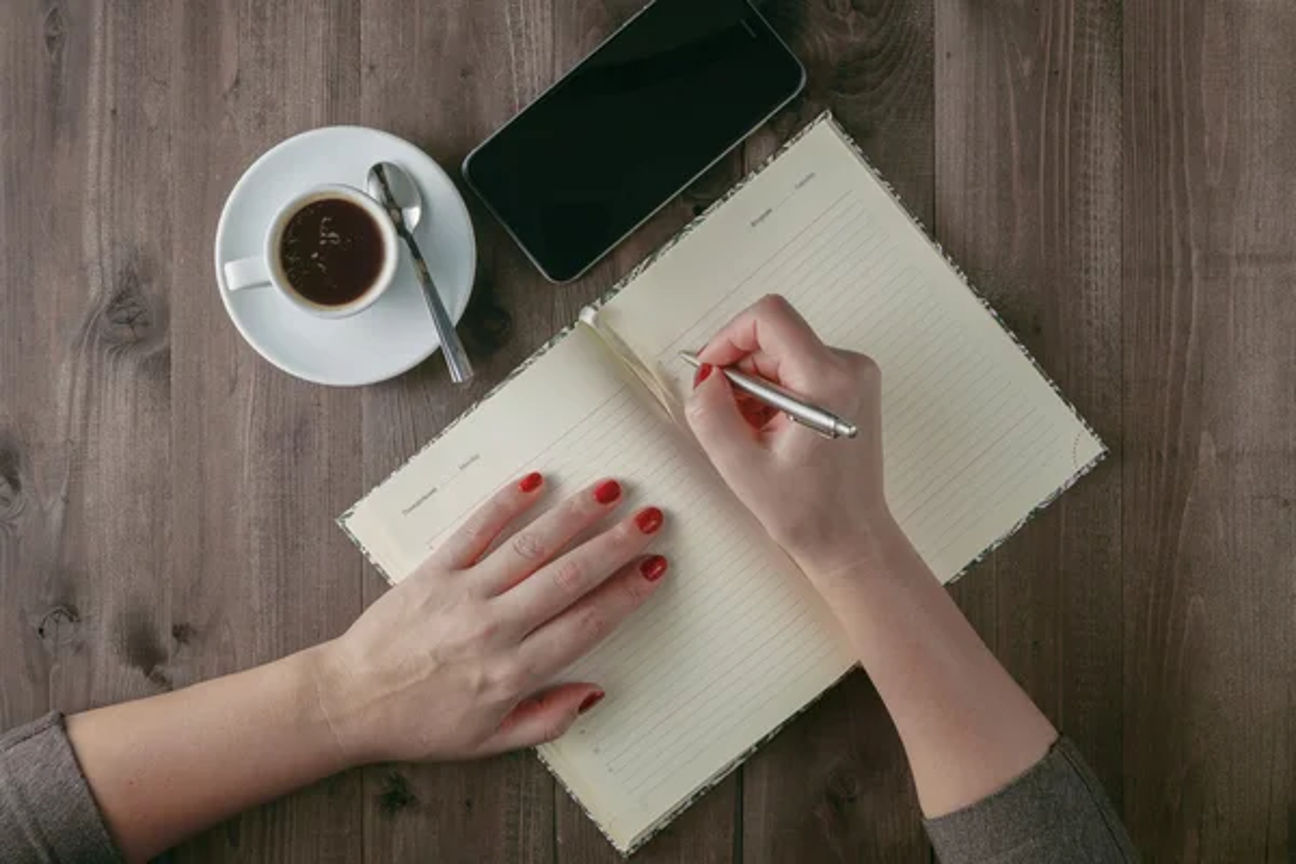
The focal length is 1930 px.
From the camera, how far is the white saucer? Answer in a sentence. Answer: The white saucer sits about 0.899 m away.
How wide does the lined notebook page at (685,629) measure? Tell me briefly. Answer: Roughly 0.146 m.
What's the z-distance of the lined notebook page at (685,629) from the camera? Tell me briefly. Answer: 0.903 m or so.
What's the white saucer's width? Tell me briefly. Answer: Roughly 0.120 m.
Estimate how far from the lens the silver pen is. Tell me briefly. Answer: Depth: 0.832 m.
Looking at this picture, how long is the open notebook? Tell me briefly. Answer: close to 0.299 m
distance camera the white coffee cup
Tell me briefly. Answer: Estimated at 0.881 m.
Let me check the distance from the open notebook at (716,549) to the silver pen at (785,402). Tell me briefly. Answer: Roughly 0.102 m.
